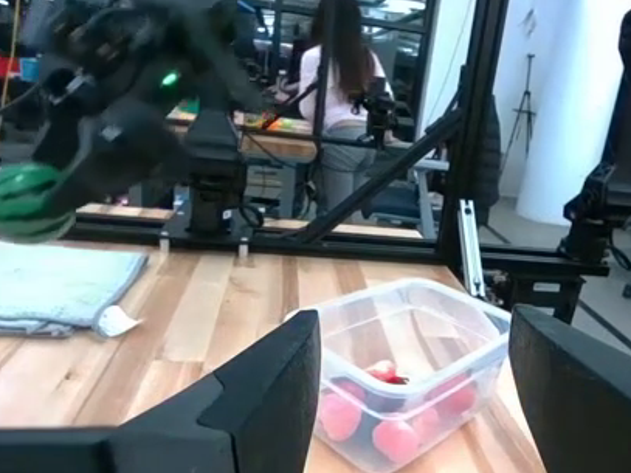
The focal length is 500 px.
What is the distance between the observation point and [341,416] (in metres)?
0.336

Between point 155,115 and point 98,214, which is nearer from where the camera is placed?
point 155,115

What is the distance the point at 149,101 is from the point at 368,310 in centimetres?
23.7

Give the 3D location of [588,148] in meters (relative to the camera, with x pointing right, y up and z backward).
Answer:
(2.431, 0.790, -4.242)

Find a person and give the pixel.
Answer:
[337,65]

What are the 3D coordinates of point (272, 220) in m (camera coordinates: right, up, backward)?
(-0.072, 0.027, -0.878)

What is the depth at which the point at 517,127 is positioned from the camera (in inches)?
186.01

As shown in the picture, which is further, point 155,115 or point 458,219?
point 458,219

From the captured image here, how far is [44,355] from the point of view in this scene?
17.74 inches

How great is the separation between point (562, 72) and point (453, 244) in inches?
167.98

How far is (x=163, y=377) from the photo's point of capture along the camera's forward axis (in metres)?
0.434

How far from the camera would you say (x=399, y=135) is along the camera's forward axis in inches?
86.21

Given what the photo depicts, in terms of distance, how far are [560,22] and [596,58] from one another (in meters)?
0.475

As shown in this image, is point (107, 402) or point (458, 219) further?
point (458, 219)

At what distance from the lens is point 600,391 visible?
0.220 ft

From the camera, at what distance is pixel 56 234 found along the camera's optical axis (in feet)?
1.276

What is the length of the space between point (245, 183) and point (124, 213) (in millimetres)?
230

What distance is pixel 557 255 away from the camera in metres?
0.821
